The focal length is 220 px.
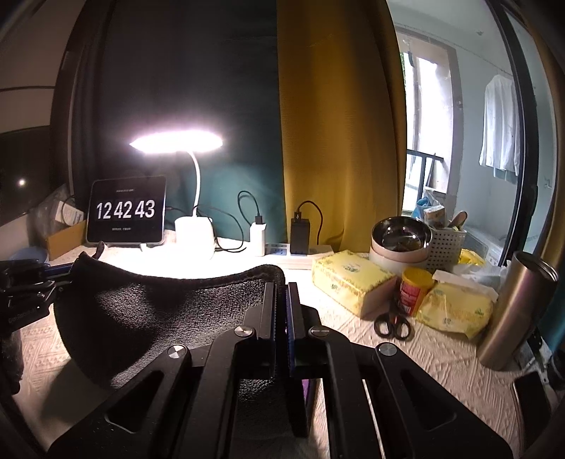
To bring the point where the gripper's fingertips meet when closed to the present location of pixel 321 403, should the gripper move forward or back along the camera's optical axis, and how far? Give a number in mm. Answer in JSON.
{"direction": "forward", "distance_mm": 38}

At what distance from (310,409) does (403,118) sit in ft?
1.610

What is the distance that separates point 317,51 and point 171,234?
57.7 centimetres

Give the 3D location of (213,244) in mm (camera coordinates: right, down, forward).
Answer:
(-156, 32, 497)

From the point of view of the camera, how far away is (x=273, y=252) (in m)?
0.449

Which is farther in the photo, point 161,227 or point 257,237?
point 161,227

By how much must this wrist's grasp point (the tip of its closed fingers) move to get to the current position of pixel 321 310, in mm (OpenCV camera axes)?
(64, 86, 186)

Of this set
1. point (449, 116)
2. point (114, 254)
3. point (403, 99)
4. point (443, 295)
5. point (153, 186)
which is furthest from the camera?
point (449, 116)

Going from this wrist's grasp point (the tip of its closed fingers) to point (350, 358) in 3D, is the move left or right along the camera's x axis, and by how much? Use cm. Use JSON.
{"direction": "right", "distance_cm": 2.2}

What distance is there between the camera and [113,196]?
0.457 meters

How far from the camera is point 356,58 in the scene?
298 mm

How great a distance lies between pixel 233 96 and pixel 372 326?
0.501m

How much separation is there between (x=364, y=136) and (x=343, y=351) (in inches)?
15.73

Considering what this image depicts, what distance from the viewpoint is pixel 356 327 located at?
27.6 cm

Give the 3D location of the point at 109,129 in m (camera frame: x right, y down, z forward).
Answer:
(-0.514, -0.306, 0.450)

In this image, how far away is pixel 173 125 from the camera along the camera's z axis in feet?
1.459

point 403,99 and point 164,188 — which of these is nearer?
point 403,99

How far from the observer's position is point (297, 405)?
0.084 meters

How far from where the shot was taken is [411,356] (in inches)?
8.18

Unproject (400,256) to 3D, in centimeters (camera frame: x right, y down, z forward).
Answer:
(19.8, 4.3, 31.7)

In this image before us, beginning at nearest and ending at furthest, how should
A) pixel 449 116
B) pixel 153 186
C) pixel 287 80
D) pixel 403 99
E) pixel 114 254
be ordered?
pixel 403 99, pixel 287 80, pixel 114 254, pixel 153 186, pixel 449 116

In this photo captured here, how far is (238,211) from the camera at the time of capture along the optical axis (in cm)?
49.6

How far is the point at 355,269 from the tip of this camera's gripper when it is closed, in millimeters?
239

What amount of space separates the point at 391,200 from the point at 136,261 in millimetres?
578

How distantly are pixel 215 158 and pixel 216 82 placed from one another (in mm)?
180

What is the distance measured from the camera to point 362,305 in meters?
0.281

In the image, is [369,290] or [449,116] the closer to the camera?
[369,290]
